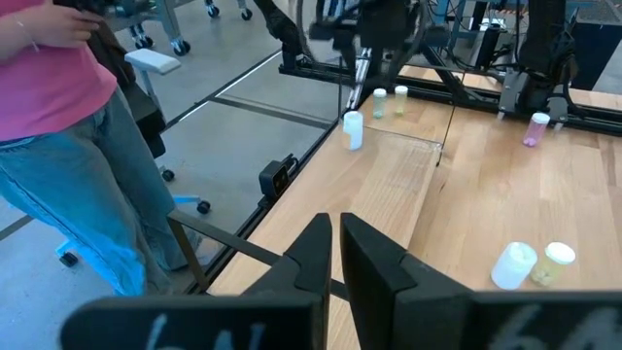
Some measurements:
lateral and vertical fingertip move to the white cap at x=560, y=253: 28 centimetres to the right; 16 centimetres down
the white cap at x=560, y=253 ahead of fingertips along the gripper's axis: 21 centimetres
